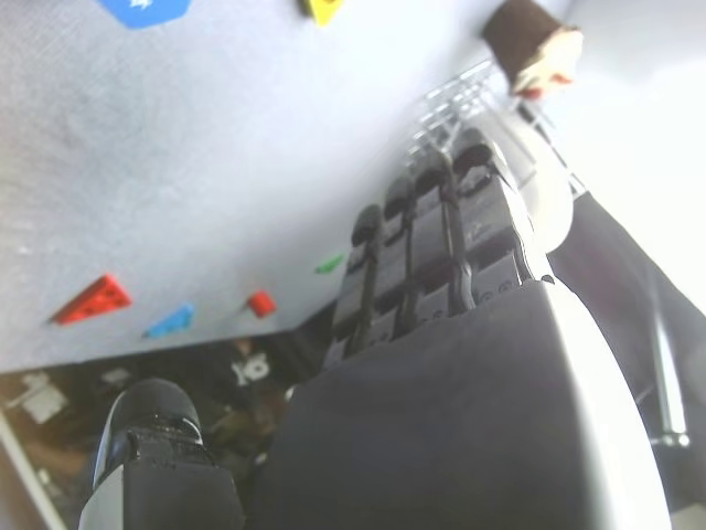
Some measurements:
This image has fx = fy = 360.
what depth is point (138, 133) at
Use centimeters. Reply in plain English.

In camera coordinates, point (138, 133) has a depth of 18.3 centimeters.

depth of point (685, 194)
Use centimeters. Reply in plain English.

Point (685, 194) is at a depth of 44.0 centimeters.

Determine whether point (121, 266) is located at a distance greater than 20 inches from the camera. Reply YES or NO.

NO

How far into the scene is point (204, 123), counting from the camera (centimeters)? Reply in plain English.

Along the camera's viewing axis, point (204, 123) is 20.5 centimeters out.

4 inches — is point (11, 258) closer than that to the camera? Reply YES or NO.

NO

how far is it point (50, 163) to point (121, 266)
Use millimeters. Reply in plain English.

The distance separating point (50, 163) and point (121, 266) is roughly 118 millimeters.

